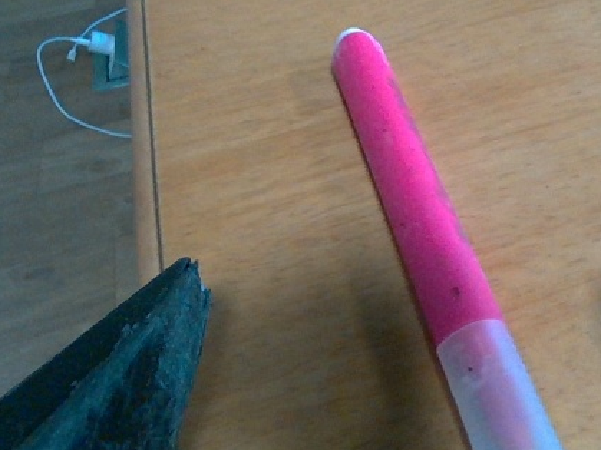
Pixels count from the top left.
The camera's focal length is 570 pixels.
| fingertip-to-pink marker at pixel <514, 442> lateral offset | Right by 0.014 metres |
| Image up/down needed from the tool axis for the pink marker at pixel <514, 442> | Down |
